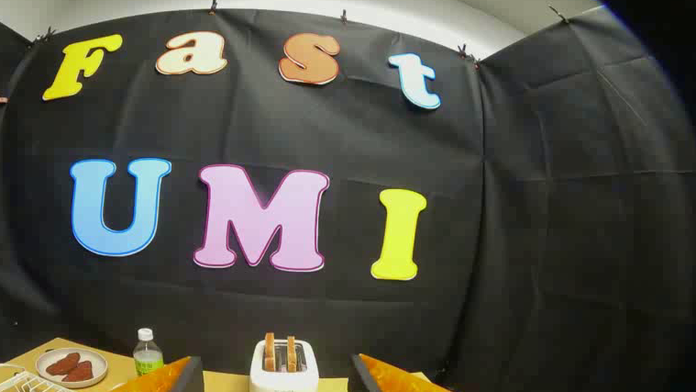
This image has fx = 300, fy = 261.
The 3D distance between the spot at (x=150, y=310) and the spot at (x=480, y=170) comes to 45.1 inches.
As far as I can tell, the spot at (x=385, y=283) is 32.1 inches from the camera.
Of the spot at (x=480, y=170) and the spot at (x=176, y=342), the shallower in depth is the spot at (x=176, y=342).
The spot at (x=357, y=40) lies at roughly 36.7 inches from the camera.
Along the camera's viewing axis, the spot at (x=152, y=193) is 26.0 inches out.
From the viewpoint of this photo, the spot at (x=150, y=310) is 24.0 inches away.
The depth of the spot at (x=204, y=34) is 30.6 inches.
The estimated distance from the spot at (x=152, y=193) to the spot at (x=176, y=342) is 18.7 inches.
